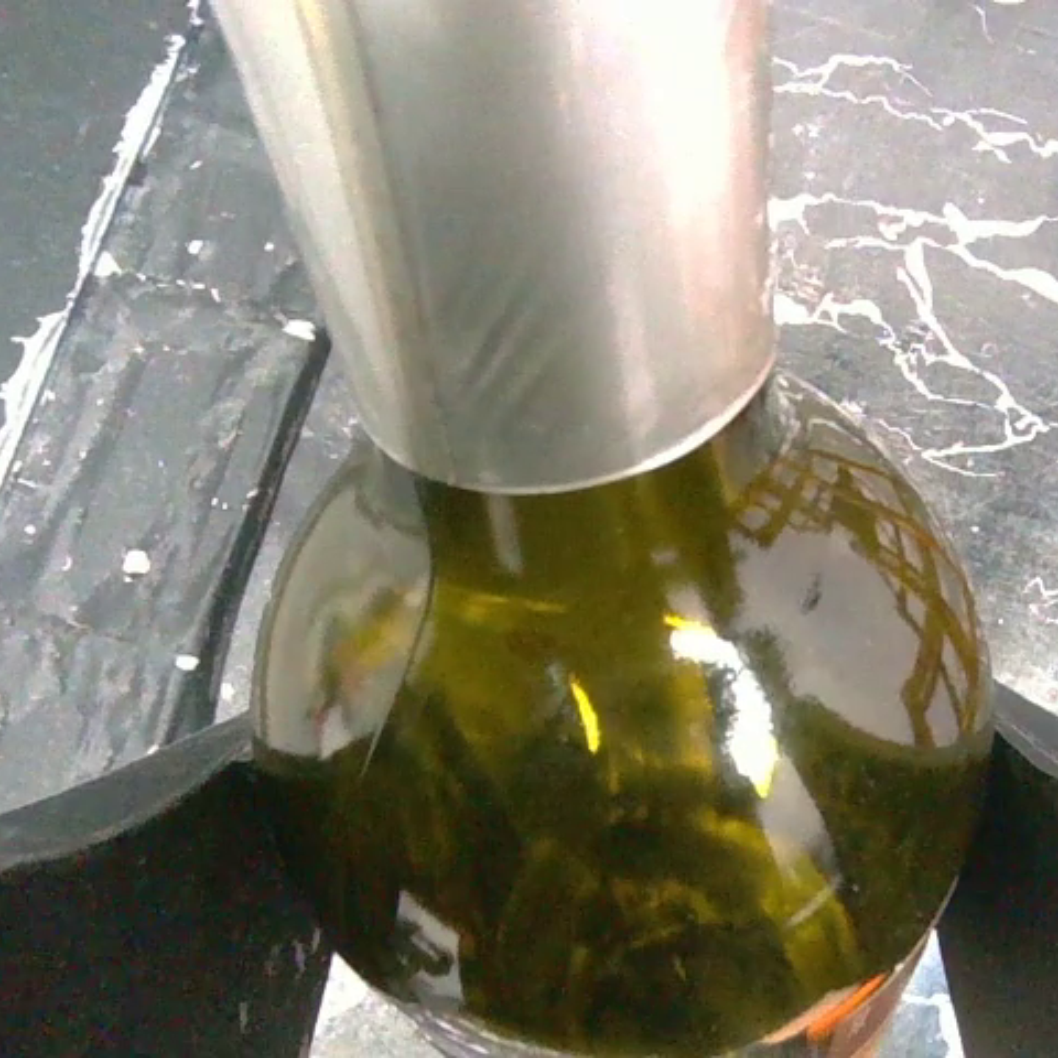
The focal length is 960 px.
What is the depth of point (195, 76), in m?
0.273
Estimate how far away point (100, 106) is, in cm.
26.7
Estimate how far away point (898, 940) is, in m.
0.085
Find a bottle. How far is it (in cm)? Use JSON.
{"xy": [622, 688], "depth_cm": 6.9}
